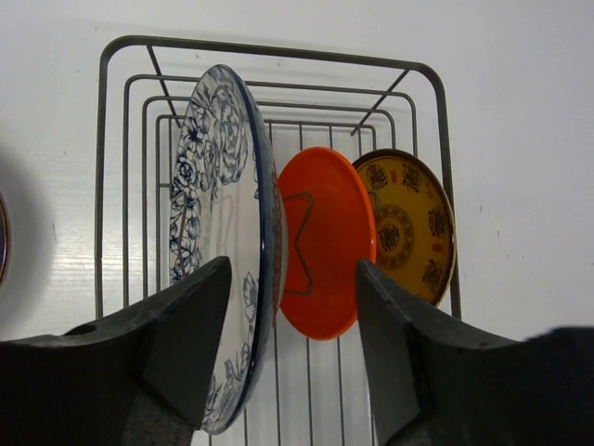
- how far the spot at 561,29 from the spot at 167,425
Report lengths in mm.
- Approximately 612 mm.
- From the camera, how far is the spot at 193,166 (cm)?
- Close to 28.4 cm.
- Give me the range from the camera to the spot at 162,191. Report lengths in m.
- Estimated at 0.335 m.
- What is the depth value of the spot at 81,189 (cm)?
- 31.8 cm, roughly.
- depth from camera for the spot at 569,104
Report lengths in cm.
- 46.7 cm.
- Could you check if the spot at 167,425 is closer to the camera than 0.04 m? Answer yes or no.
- No
